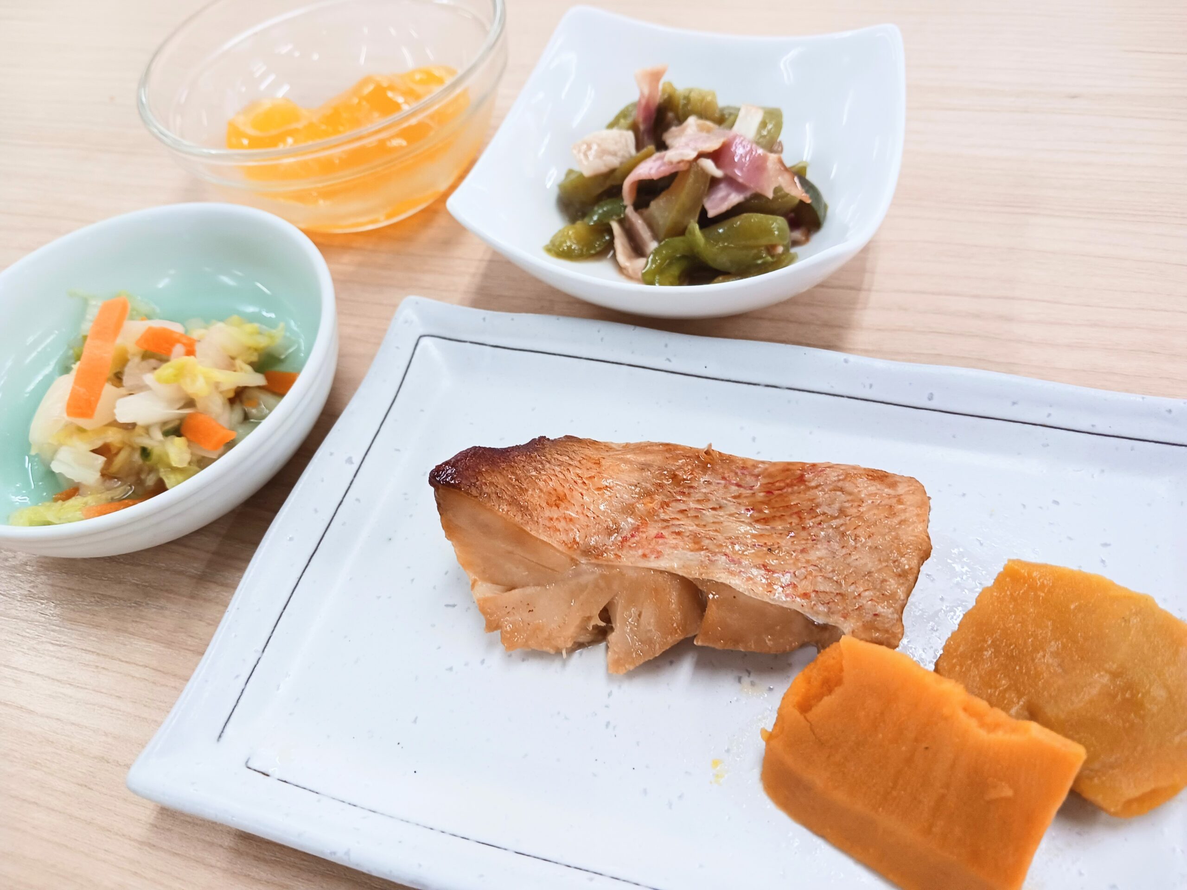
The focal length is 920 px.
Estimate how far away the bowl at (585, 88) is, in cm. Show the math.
Edges: (448, 199), (892, 196)
Physical size ≈ 13.0 cm
Size in pixels = √((892 − 448)² + (199 − 196)²) = 444 px
Depth = focal length × physical size ÷ size in pixels = 920 × 13.0 ÷ 444 = 26.9 cm
